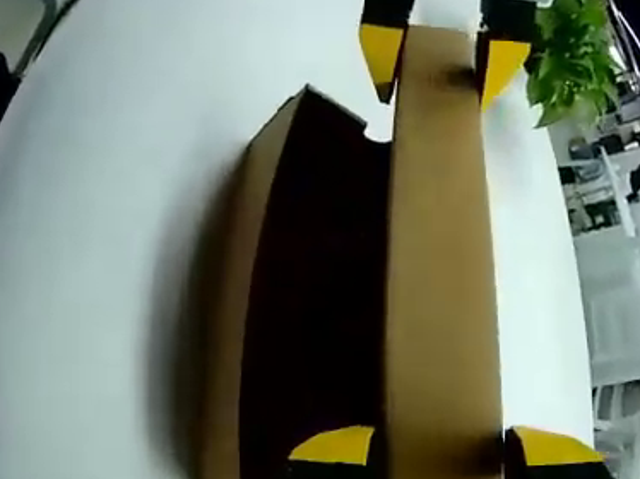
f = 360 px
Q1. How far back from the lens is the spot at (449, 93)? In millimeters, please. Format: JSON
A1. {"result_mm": 158}

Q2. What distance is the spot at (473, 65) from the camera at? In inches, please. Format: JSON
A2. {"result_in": 6.5}

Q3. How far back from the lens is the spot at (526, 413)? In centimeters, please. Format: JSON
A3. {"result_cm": 46.4}

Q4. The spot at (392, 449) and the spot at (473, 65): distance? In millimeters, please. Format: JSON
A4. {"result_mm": 183}

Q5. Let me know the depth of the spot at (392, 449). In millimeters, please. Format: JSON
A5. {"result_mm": 95}

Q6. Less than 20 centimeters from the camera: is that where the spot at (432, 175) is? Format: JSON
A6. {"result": true}

